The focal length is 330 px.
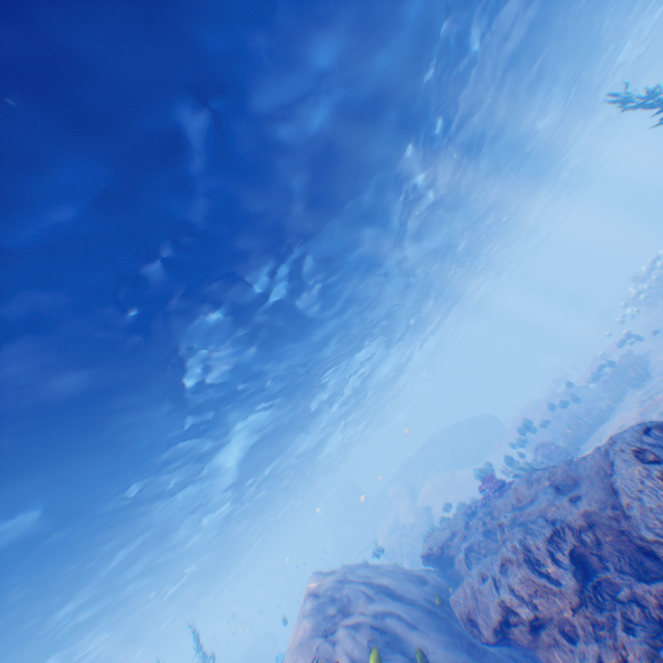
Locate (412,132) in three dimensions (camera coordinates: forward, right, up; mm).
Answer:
(11711, 2873, 7045)

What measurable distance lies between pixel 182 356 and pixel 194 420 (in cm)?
396

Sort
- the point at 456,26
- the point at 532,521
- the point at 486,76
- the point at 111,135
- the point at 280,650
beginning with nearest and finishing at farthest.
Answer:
1. the point at 111,135
2. the point at 532,521
3. the point at 456,26
4. the point at 486,76
5. the point at 280,650

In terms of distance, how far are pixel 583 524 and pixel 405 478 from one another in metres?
38.2

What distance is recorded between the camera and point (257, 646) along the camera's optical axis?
127ft

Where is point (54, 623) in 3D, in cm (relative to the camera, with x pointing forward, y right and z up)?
(1562, -1305, -1374)

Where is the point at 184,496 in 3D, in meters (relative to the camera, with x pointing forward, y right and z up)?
(17.16, -7.59, -8.55)

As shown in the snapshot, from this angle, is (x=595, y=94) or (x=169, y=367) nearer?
(x=169, y=367)

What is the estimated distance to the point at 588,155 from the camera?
36.2 meters

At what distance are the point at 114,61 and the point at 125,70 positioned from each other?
0.60 ft

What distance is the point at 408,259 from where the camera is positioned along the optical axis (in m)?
18.6

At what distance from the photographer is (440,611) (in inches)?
313

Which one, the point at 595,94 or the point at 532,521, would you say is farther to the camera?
the point at 595,94

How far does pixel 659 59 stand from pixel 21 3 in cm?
4944

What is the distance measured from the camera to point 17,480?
29.3ft

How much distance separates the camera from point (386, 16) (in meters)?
8.14

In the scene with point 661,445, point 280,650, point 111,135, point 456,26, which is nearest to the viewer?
point 661,445

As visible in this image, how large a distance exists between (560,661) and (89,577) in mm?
18915

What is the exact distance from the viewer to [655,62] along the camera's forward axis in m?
31.1

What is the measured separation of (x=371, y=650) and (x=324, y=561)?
51.1 m

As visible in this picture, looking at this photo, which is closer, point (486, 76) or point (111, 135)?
point (111, 135)

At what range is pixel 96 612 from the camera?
18.4m

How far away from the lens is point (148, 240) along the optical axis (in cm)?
742
